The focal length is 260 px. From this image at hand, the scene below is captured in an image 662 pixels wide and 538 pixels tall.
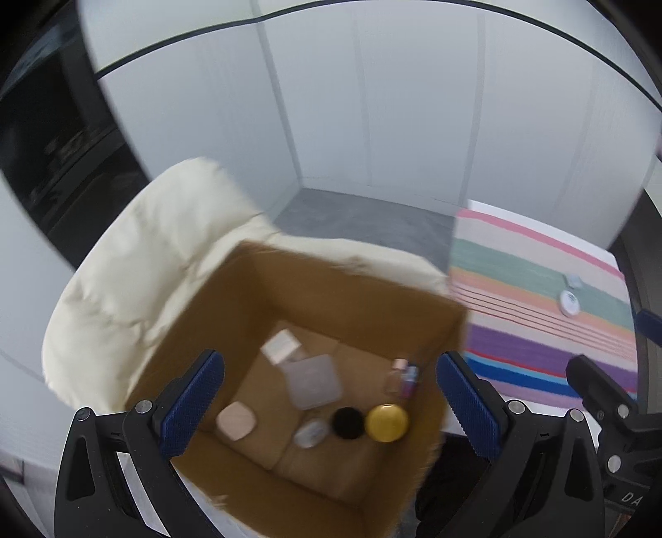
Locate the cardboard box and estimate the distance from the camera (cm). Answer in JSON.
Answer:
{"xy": [257, 314], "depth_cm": 39.7}

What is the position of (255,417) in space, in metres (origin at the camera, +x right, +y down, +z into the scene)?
(-0.122, 0.232, 0.361)

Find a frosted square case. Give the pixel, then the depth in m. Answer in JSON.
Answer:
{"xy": [314, 381], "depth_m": 0.373}

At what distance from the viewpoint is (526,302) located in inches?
15.29

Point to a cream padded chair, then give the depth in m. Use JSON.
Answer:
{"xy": [137, 265], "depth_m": 0.324}

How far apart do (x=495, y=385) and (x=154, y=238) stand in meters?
0.610

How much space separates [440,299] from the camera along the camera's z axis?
0.246 meters

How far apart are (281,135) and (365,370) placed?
1141 millimetres

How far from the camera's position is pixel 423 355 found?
33.8cm

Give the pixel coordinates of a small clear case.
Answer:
[310,433]

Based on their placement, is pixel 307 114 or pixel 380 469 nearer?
pixel 380 469

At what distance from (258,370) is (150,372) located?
20.5 cm

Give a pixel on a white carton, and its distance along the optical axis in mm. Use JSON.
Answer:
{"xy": [280, 347], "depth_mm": 391}

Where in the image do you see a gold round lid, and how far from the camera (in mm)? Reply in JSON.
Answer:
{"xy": [387, 421], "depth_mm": 297}

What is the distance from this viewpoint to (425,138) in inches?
34.79

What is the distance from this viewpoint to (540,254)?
44.0 centimetres

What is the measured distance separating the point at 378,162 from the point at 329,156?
25.5 cm

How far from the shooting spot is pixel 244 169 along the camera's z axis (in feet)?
3.304

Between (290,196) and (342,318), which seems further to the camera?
(290,196)

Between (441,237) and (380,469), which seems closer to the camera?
(380,469)

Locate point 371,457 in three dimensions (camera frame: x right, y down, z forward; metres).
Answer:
(0.062, 0.272, 0.309)

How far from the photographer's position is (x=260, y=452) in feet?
1.070

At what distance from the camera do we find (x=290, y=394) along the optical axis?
0.367 meters
